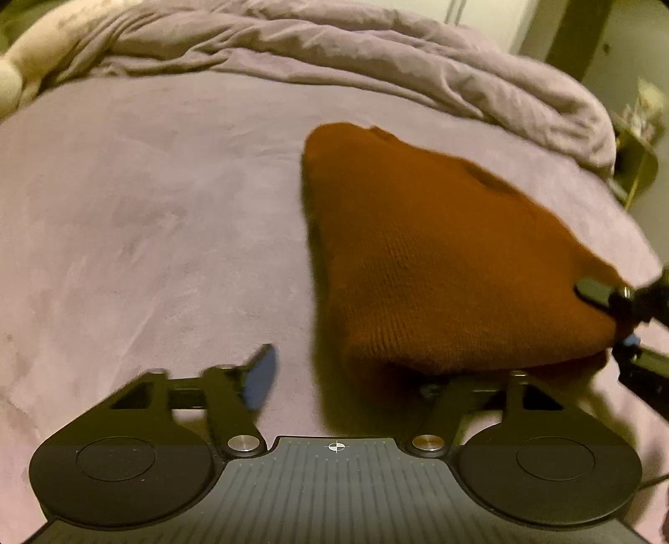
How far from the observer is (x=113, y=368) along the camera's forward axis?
0.446 ft

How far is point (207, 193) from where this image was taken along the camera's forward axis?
23.8 centimetres

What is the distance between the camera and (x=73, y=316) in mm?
147

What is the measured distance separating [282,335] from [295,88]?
43.1cm

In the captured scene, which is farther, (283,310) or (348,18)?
(348,18)

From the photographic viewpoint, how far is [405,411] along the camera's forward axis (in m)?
0.150

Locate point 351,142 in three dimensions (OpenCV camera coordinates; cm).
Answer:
(1.3, -10.3, 22.5)

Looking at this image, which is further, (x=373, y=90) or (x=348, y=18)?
(x=348, y=18)

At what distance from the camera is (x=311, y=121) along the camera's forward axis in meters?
0.355

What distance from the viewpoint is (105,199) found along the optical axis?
8.47 inches

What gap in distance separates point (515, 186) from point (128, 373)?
0.451 metres

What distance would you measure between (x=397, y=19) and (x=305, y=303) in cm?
77.8

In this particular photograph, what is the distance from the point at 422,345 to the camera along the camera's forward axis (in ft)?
0.346

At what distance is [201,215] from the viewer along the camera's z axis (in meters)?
0.221

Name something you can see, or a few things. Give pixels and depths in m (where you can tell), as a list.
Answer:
- rumpled purple duvet [376,63]: 0.475 m
- rust-orange knit hat [439,260]: 0.137 m
- pillow [25,63]
- purple bed cover [146,230]: 0.202 m

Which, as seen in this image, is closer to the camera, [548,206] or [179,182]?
[179,182]

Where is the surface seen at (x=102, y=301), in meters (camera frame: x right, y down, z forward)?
(-0.147, 0.016, 0.159)

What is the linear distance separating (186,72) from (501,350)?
0.631 m
